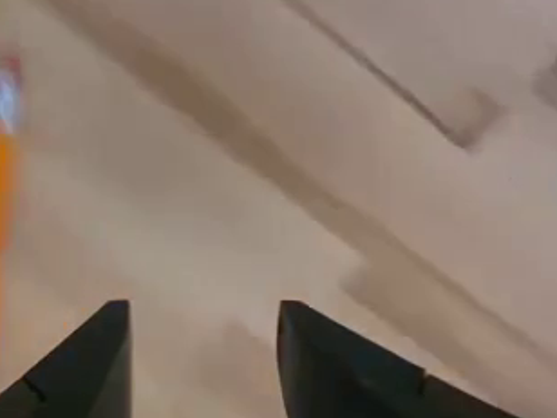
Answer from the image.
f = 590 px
Is the point at (530, 183) nearer than 400 millimetres to the camera or not? True or false?
True.

Work out how far the point at (105, 114) is from the camera's viewpoint. I need it in millimeters. Write numbers in words.
One hundred seventy-nine millimetres.

Check: the point at (15, 64) nearer than 400 millimetres to camera? True or false?
True.

Quick one: depth of the point at (353, 181)? I need it in millimeters. Write numbers in words.
One hundred ninety-two millimetres.

Measure the point at (467, 279) to the point at (368, 26), straight line. I need it in millimeters. Write numbers in words.
Eighty-six millimetres.

